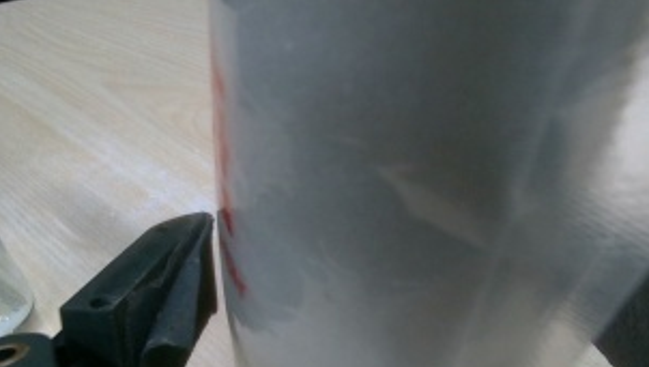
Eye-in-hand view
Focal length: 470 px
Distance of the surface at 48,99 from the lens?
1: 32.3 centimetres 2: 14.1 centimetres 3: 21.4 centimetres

1

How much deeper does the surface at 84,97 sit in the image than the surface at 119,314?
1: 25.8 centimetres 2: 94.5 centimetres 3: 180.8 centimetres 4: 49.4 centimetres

1

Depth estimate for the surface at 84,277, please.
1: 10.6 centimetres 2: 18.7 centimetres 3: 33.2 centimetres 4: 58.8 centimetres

2

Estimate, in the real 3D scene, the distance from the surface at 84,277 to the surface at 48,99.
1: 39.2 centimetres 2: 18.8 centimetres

2

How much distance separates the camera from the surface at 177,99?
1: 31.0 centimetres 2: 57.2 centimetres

1

